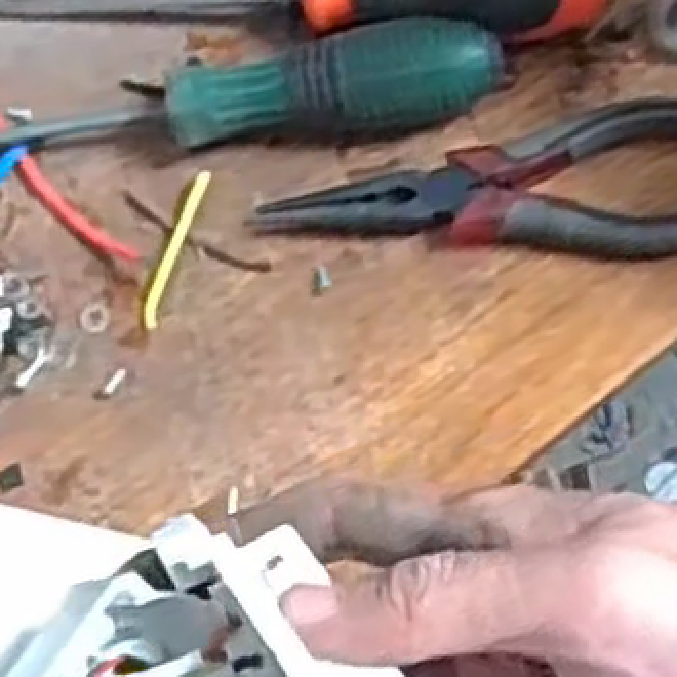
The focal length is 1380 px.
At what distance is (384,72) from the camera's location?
1.475ft

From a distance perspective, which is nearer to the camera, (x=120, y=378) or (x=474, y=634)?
(x=474, y=634)

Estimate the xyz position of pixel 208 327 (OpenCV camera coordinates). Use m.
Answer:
(-0.042, -0.004, 0.453)

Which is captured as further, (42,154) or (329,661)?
(42,154)

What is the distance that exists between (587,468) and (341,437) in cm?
74.6

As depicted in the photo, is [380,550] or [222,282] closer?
[380,550]

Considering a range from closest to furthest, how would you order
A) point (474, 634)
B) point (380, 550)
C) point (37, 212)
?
1. point (474, 634)
2. point (380, 550)
3. point (37, 212)

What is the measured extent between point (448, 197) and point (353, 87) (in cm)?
4.8

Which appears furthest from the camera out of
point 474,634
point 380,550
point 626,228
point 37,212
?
point 37,212

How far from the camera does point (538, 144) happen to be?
0.445m

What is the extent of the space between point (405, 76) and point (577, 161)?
2.48 inches

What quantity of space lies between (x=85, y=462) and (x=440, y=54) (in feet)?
0.566

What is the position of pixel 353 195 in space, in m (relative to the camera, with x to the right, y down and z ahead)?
(0.005, -0.046, 0.449)

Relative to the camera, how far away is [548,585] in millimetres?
263

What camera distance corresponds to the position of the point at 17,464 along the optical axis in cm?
44.5

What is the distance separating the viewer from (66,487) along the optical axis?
44.0 cm

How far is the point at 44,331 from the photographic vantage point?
1.514 ft

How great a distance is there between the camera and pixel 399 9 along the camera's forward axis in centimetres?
46.4

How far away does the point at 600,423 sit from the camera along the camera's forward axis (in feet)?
3.775

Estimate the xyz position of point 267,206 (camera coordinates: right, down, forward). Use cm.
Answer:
(-2.3, -4.4, 45.9)

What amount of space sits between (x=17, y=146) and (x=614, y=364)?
0.715ft

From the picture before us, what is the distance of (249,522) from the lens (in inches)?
12.75

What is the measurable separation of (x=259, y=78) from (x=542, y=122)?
9.7 centimetres
